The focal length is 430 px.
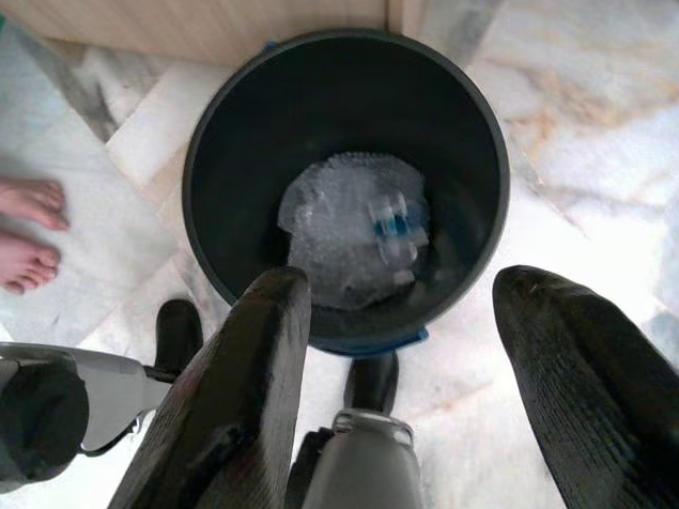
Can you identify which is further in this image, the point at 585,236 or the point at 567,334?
the point at 585,236

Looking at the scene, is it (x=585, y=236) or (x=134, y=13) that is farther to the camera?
(x=585, y=236)

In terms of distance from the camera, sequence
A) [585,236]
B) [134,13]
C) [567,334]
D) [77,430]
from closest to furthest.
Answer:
[567,334], [77,430], [134,13], [585,236]

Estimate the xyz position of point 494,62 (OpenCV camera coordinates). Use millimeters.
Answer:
(245, -305, 685)

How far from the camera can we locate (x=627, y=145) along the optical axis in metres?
0.661

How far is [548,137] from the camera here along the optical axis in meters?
0.669

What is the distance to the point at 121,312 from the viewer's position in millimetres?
702

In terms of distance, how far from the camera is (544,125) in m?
0.671

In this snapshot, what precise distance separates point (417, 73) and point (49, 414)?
0.420 m

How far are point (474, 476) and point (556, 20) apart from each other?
711 mm

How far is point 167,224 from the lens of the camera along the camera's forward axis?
70.9 cm

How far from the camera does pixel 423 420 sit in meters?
0.645

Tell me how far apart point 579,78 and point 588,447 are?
2.488ft

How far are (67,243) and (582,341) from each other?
82.3cm

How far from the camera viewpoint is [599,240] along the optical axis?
65.3 cm

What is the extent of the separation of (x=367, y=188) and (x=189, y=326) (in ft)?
1.103

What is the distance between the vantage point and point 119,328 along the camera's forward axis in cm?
70.0

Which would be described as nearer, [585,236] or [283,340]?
[283,340]

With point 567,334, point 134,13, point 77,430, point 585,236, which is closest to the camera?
point 567,334

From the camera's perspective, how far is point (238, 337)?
66 mm

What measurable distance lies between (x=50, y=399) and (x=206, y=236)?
0.174m

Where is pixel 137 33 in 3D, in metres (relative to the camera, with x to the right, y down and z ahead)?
(-0.280, -0.305, 0.592)

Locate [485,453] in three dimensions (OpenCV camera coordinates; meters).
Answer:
(0.214, 0.292, 0.640)
